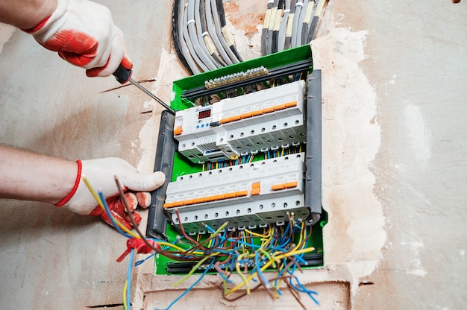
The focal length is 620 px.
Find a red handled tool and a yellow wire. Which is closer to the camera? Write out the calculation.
Red handled tool: pixel (127, 77), depth ≈ 102.1 cm
Yellow wire: pixel (269, 264), depth ≈ 79.0 cm
Depths: 79.0 < 102.1
Answer: yellow wire
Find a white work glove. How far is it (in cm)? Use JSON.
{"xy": [110, 188], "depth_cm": 99.9}
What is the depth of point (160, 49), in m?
1.149
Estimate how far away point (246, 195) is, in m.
0.933
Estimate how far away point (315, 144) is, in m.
0.906
